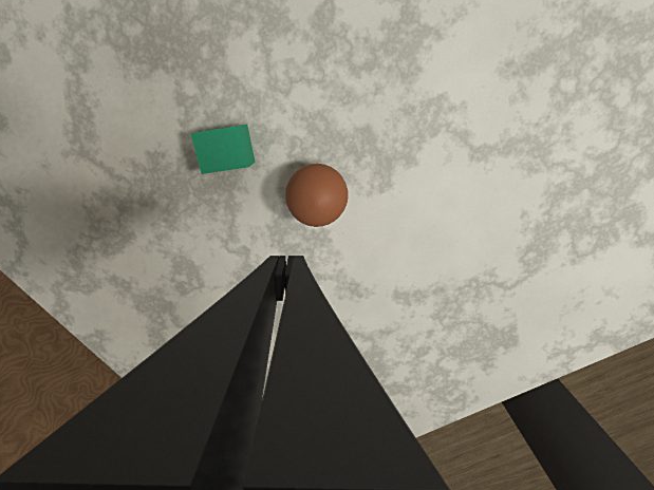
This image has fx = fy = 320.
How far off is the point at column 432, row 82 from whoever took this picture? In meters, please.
Somewhere near 0.215 meters.
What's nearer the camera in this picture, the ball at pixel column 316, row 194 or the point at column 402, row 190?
The ball at pixel column 316, row 194 is the nearer one.
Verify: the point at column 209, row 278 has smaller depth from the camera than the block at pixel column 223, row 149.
nope
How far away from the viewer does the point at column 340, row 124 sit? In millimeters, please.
Roughly 223 millimeters.
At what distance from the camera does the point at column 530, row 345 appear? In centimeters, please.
The camera is 30.0 centimeters from the point at column 530, row 345.
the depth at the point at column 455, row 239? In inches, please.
About 10.2 inches from the camera.
